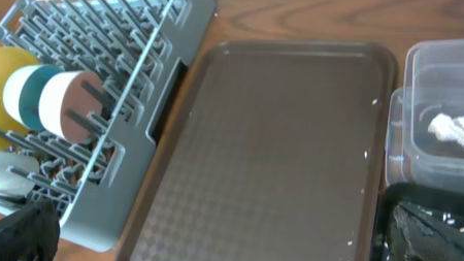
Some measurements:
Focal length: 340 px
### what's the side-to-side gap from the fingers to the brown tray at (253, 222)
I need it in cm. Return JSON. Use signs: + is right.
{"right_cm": 4.0}

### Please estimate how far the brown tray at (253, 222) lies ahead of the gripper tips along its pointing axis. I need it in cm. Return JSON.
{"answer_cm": 24.4}

